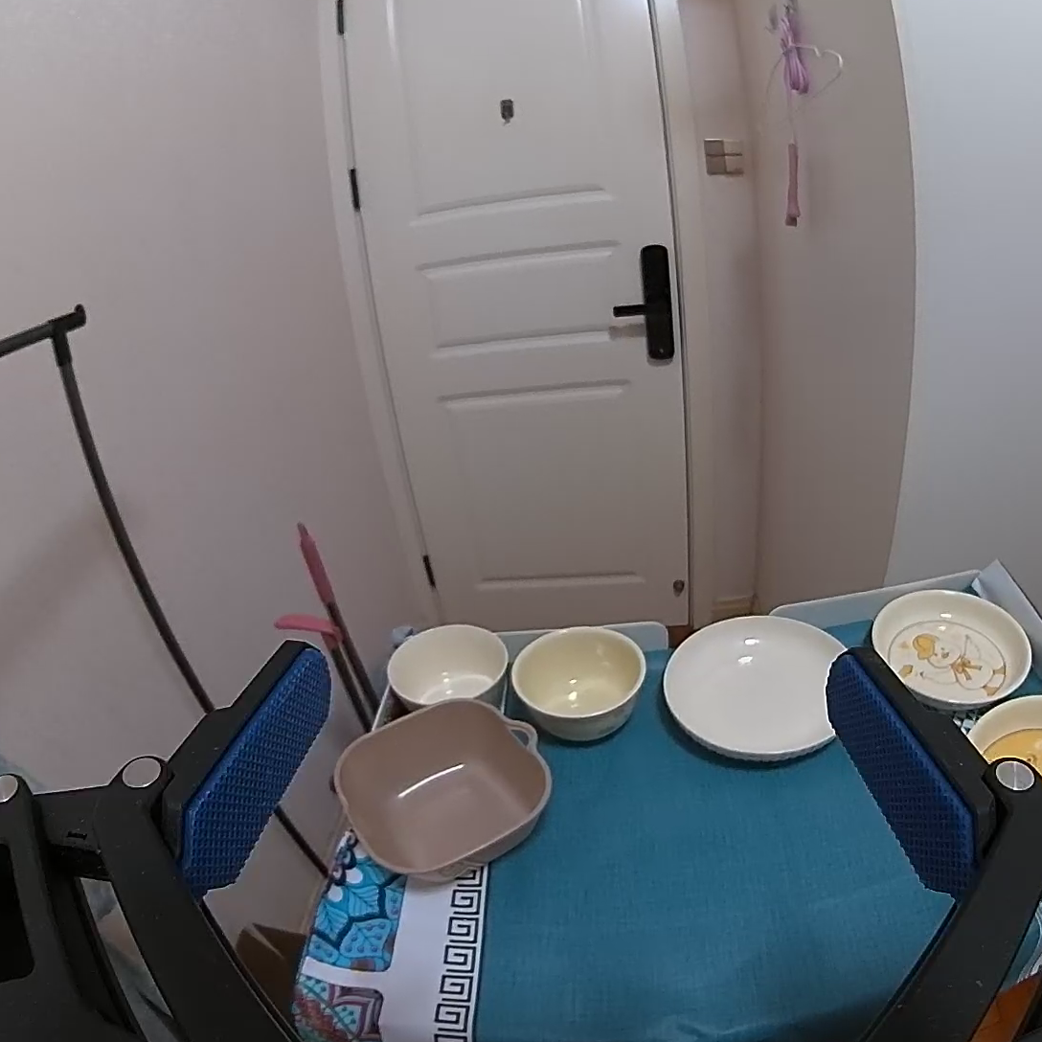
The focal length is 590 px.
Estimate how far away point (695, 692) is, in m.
0.56
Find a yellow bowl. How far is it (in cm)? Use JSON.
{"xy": [579, 680], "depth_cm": 56.9}
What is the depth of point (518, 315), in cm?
135.0
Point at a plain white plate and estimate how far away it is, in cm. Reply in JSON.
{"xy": [754, 688], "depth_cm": 55.6}
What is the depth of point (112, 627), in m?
0.58
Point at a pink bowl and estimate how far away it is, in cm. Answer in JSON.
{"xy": [442, 788], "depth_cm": 47.7}
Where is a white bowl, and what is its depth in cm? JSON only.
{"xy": [447, 667], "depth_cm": 58.9}
